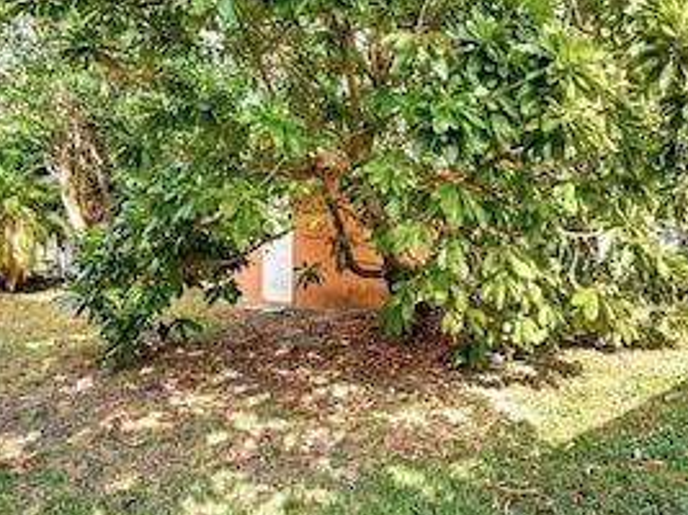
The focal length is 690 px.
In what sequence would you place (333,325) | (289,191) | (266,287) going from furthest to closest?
(266,287) → (333,325) → (289,191)

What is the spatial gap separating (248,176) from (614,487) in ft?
10.2

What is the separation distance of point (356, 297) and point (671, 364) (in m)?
4.62

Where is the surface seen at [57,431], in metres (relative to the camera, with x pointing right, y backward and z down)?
(-1.82, -4.71, 1.10)

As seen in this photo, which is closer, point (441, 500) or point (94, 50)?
point (441, 500)

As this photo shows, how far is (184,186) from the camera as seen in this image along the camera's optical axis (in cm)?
511

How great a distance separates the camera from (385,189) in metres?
4.20

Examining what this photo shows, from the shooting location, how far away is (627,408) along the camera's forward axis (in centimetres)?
492

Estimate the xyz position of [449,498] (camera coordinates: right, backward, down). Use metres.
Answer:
(0.55, -3.57, 1.22)

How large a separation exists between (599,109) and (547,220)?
847 mm

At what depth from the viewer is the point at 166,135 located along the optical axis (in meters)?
5.77

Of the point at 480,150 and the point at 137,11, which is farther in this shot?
the point at 137,11

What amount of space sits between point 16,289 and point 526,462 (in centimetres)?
953

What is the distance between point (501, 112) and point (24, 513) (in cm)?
324

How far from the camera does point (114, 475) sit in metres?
3.98

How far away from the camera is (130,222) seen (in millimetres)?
5980

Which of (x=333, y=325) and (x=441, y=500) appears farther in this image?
(x=333, y=325)

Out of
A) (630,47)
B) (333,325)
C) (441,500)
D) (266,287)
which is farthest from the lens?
(266,287)

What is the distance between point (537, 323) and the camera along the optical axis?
529 centimetres

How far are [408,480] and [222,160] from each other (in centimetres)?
268

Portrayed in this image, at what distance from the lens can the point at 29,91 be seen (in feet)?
33.1

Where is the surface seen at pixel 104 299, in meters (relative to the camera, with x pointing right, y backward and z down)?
(-1.94, -5.93, 0.33)

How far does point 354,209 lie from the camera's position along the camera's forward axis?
5.65 m
